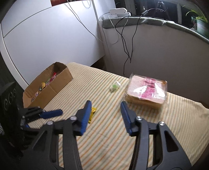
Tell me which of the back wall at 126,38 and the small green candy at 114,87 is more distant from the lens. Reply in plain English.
It's the back wall.
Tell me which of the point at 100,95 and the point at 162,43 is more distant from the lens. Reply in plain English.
It's the point at 162,43.
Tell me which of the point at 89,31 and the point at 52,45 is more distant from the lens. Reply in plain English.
It's the point at 89,31.
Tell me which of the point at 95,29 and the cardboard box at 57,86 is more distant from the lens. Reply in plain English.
It's the point at 95,29.
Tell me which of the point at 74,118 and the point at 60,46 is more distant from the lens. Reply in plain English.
It's the point at 60,46.
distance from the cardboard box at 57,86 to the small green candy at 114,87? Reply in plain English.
It comes to 214 mm.
